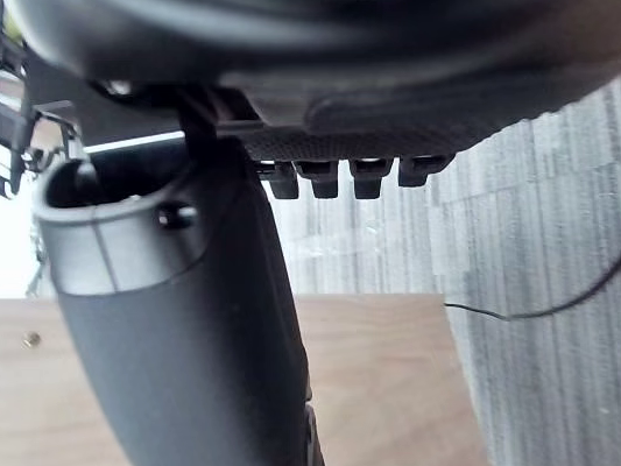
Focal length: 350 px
- How far is the point at (619, 276) from where the picture was taken? A rough figure will do.
- 47 cm
- Tell me how far into the scene the point at (618, 173) sits, measured from the camera. A rough figure will do.
- 48 cm
- Pick the farther one: the point at (414, 425) or the point at (305, 233).
- The point at (305, 233)
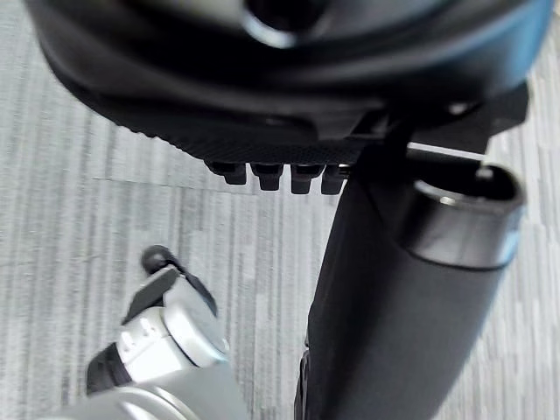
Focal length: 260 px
- How far is the point at (333, 330) from where the picture was taken? A rough figure will do.
- 6 cm
- Tell me how far into the scene the point at (122, 369) sits, measured from the camera. A rough figure will do.
- 22 cm
